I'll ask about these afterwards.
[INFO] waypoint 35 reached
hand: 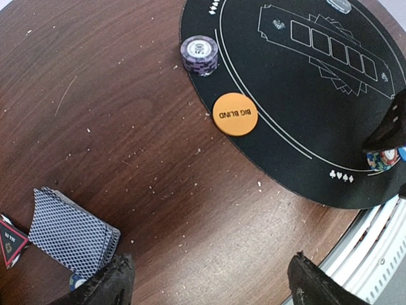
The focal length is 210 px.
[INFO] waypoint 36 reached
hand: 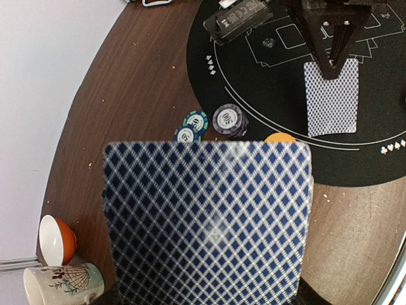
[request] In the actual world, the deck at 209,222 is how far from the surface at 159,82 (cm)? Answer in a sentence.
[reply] From the deck at 209,222 to the surface at 159,82 it is 34.2 centimeters.
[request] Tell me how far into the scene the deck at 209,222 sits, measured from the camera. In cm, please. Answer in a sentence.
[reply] From the viewpoint of this photo, the deck at 209,222 is 5.8 centimeters away.
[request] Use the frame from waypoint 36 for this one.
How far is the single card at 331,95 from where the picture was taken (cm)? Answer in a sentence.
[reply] By my estimate, the single card at 331,95 is 19.3 centimeters from the camera.
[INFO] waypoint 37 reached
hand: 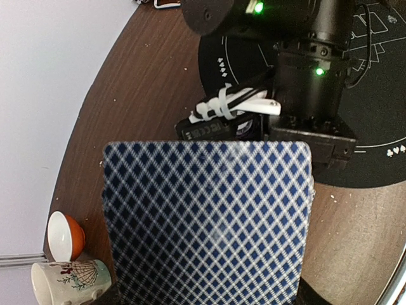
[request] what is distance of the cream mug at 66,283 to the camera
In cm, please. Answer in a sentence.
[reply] From where the picture was taken, the cream mug at 66,283 is about 25.1 centimeters away.
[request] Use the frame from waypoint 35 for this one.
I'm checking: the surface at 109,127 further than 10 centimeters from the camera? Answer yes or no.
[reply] yes
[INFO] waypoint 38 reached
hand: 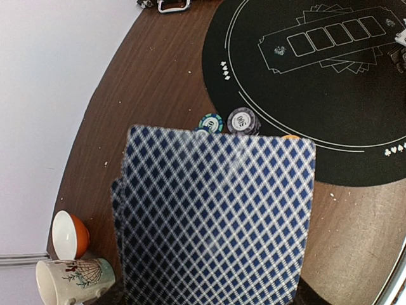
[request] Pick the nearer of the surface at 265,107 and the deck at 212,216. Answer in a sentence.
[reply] The nearer to the camera, of the surface at 265,107 and the deck at 212,216, is the deck at 212,216.
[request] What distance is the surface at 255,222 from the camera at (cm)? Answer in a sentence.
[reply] The distance between the lens and the surface at 255,222 is 5.9 centimeters.
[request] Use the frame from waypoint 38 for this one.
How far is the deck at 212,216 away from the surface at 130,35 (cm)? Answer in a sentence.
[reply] The vector from the deck at 212,216 to the surface at 130,35 has a length of 60.3 centimeters.
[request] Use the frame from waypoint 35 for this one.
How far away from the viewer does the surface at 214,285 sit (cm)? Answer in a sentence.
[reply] The range from the camera to the surface at 214,285 is 19.3 centimeters.
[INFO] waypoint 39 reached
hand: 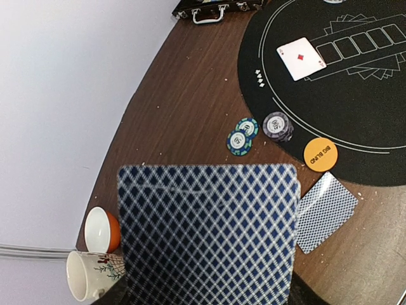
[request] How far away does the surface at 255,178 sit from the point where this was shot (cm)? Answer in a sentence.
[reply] The distance from the camera to the surface at 255,178 is 6.1 centimeters.
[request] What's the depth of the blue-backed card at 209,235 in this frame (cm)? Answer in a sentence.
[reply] In camera coordinates, the blue-backed card at 209,235 has a depth of 6.1 centimeters.
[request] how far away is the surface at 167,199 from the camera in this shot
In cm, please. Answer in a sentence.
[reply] The photo places the surface at 167,199 at a depth of 6.2 centimeters.
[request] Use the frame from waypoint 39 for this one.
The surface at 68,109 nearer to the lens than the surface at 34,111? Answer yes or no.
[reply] no
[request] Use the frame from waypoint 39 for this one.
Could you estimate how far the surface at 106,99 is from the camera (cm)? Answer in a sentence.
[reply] The photo places the surface at 106,99 at a depth of 52.2 centimeters.
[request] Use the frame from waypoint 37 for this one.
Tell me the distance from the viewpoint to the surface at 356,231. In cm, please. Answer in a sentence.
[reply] The estimated depth of the surface at 356,231 from the camera is 20.7 centimeters.
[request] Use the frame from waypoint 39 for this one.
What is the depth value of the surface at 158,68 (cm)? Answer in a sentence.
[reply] In camera coordinates, the surface at 158,68 has a depth of 53.7 centimeters.
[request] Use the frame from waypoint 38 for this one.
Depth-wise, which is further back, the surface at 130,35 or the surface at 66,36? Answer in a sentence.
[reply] Between the surface at 66,36 and the surface at 130,35, the one that lies farther from the camera is the surface at 130,35.
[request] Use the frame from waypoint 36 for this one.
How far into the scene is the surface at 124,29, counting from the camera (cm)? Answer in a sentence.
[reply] The photo places the surface at 124,29 at a depth of 43.7 centimeters.
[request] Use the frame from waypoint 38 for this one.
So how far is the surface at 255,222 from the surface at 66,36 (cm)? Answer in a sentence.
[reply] The surface at 255,222 and the surface at 66,36 sit about 57.4 centimeters from each other.
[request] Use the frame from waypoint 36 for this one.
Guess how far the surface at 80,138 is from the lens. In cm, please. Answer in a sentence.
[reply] The camera sees the surface at 80,138 at a depth of 41.7 centimeters.
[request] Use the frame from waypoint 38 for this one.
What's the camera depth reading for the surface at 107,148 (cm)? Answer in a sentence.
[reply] The camera is separated from the surface at 107,148 by 42.2 centimeters.
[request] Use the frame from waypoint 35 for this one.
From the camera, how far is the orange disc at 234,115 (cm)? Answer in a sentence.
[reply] The orange disc at 234,115 lies at roughly 21.9 centimeters from the camera.
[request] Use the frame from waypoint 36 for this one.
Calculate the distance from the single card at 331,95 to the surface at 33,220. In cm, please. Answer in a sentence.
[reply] The 3D distance between the single card at 331,95 and the surface at 33,220 comes to 72.5 centimeters.
